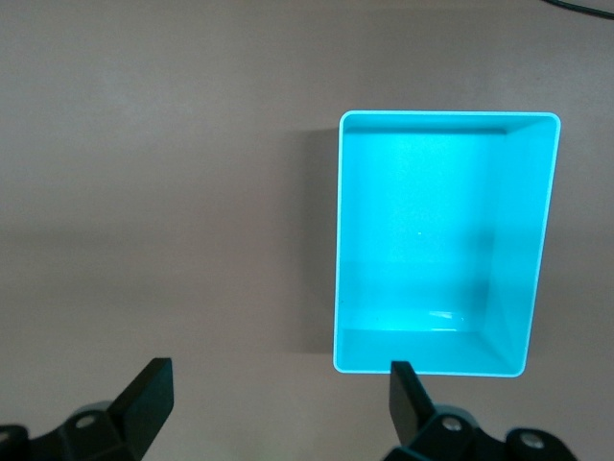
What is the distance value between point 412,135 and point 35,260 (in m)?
0.549

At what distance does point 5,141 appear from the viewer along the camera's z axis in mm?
490

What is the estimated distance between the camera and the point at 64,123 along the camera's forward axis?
1.578 feet

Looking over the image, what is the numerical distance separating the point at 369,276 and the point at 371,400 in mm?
195

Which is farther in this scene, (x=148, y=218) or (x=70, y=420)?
(x=148, y=218)

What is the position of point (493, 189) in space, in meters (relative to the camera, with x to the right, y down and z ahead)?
(0.237, -0.054, 0.476)

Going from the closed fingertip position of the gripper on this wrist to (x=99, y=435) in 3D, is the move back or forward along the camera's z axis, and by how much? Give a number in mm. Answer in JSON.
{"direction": "back", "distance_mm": 64}

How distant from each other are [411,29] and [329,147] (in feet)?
0.553

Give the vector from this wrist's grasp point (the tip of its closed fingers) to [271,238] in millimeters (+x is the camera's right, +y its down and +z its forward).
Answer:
(-41, -51, 337)

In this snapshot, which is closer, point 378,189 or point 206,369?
point 378,189

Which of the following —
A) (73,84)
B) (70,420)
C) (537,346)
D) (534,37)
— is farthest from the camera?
(537,346)

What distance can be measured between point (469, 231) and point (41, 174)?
58.0 centimetres

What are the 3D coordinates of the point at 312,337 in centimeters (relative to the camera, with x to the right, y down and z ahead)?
(0.4, 15.1, 53.0)

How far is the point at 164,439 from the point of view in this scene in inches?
22.81

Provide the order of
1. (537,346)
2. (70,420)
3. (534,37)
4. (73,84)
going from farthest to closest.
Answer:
(537,346) > (73,84) > (534,37) > (70,420)

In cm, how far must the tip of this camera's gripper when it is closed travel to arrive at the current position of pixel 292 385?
41.9

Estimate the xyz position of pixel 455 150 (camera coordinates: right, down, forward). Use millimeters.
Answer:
(184, -103, 468)

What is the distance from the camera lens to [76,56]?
1.518ft

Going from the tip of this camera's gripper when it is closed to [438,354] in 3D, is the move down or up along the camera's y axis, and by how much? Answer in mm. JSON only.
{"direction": "down", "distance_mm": 96}

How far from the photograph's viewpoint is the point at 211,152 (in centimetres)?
47.9

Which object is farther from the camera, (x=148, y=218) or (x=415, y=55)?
(x=148, y=218)

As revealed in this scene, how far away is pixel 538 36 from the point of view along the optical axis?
0.436 meters

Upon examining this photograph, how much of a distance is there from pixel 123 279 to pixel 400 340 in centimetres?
39.6

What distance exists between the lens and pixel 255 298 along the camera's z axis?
52.0cm

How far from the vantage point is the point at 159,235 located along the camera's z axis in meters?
0.508

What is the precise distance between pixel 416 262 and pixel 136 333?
415 mm

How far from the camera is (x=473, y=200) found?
481 mm
